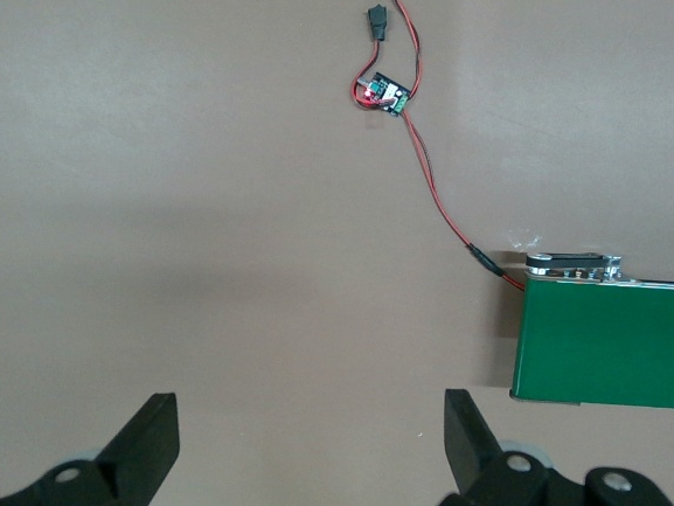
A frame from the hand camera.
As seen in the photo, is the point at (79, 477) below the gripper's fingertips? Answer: yes
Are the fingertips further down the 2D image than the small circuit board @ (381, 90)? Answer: yes
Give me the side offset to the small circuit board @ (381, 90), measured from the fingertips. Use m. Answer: right 0.056
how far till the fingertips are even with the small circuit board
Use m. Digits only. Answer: 0.399
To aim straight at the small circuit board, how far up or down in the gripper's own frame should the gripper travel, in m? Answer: up 0.196
